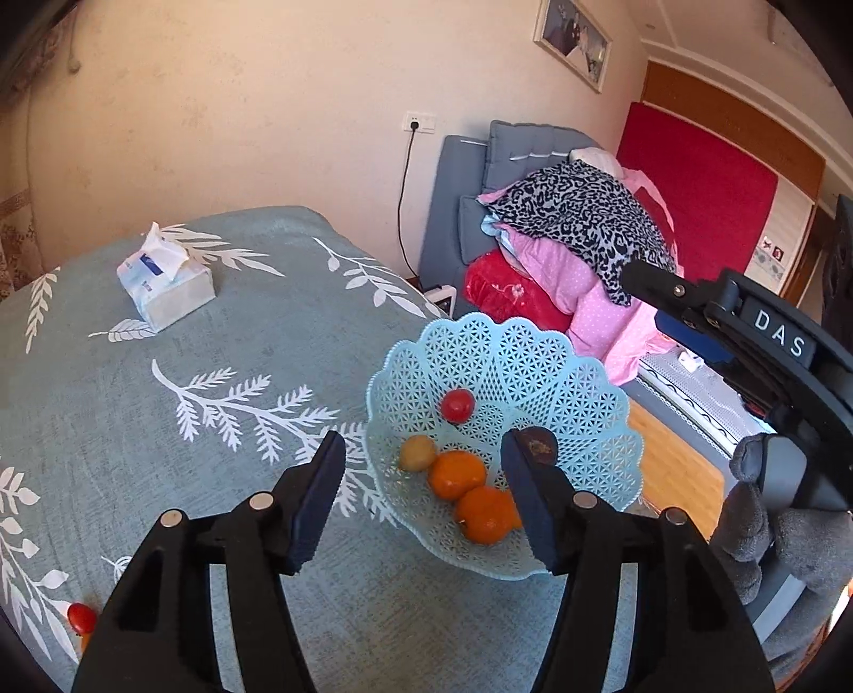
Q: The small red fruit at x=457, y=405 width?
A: 0.028m
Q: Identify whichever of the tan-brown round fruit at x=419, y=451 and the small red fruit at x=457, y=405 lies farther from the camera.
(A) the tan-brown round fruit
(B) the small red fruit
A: (B) the small red fruit
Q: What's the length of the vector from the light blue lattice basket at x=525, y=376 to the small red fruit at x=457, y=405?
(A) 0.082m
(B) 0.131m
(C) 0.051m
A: (A) 0.082m
